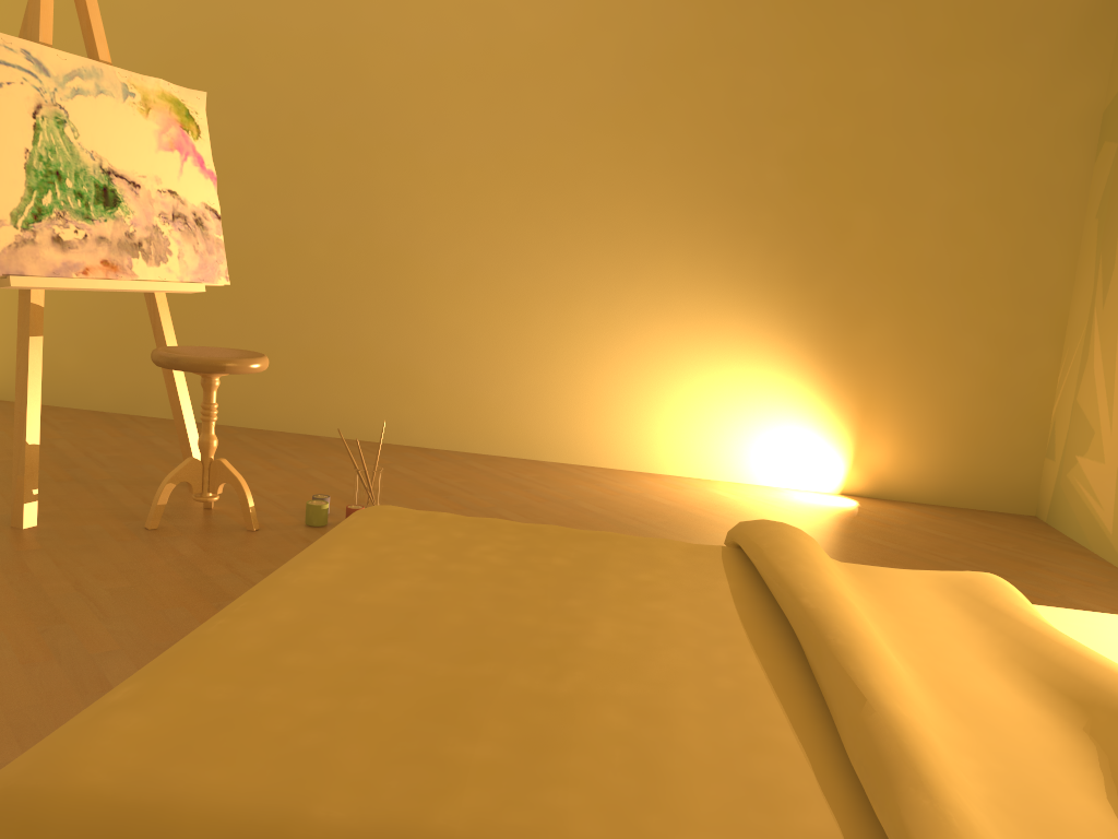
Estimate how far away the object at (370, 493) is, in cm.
343.0
